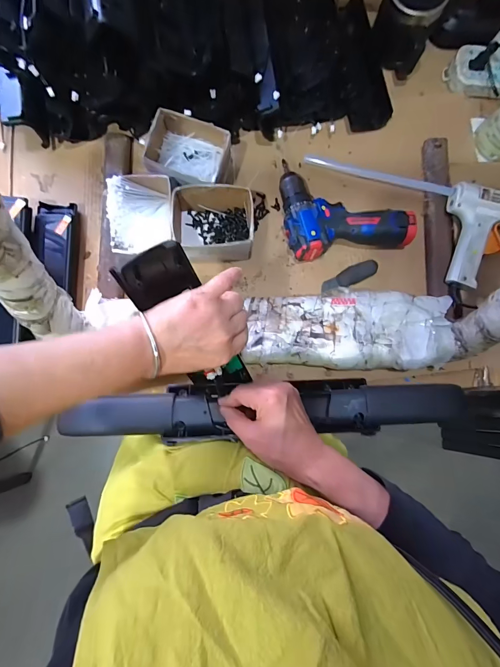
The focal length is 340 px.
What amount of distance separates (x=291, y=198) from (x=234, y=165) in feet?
0.405

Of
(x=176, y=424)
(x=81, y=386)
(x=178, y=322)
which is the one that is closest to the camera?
(x=81, y=386)

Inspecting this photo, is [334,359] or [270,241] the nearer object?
[334,359]

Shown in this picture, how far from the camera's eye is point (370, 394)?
0.413 metres

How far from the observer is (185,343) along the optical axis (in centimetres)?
30.8

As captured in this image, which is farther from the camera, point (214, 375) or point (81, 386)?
point (214, 375)

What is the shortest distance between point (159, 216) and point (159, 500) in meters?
0.387

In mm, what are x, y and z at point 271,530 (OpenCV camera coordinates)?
(13, 120, 207)

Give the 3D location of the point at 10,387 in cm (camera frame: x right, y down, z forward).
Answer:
(-15.2, 3.4, 21.4)

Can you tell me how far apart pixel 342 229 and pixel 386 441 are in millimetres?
1271

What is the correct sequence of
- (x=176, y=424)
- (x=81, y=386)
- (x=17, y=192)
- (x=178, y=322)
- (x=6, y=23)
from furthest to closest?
1. (x=17, y=192)
2. (x=6, y=23)
3. (x=176, y=424)
4. (x=178, y=322)
5. (x=81, y=386)

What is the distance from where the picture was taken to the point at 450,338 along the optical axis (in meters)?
0.522

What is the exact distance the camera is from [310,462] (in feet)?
1.039

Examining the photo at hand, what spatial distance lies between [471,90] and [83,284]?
0.785 meters

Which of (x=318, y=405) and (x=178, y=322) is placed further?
(x=318, y=405)

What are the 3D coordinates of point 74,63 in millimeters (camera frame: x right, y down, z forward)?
(-244, -377, 472)

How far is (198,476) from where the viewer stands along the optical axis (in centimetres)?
33.4

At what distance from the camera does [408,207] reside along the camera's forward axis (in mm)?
588

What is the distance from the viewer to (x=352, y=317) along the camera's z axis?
1.730ft

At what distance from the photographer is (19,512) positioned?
1.338m

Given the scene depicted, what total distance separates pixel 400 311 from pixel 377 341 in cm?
6.4

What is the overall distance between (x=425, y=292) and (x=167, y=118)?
0.507 meters

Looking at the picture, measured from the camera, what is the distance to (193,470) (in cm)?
33.9
